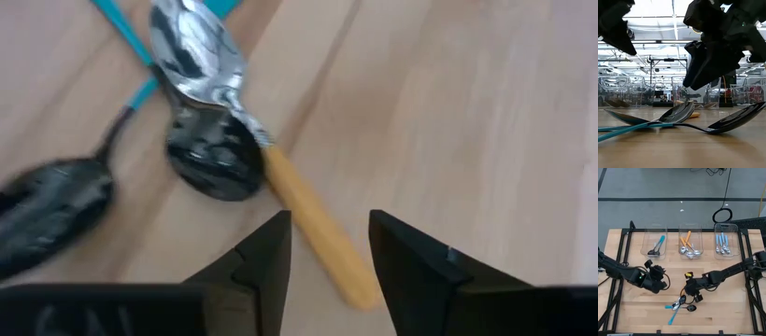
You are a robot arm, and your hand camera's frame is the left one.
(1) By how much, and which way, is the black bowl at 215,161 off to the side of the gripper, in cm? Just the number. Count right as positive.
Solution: -4.9
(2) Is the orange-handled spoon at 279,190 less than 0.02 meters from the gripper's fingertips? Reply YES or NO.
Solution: NO
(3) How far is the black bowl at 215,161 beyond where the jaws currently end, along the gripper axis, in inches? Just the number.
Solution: 1.3
